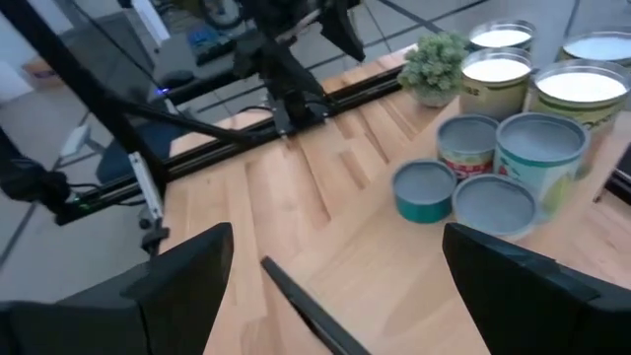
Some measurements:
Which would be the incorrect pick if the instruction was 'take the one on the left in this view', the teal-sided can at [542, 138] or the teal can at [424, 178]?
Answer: The teal-sided can
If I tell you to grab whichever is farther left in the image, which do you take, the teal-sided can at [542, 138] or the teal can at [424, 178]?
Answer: The teal can
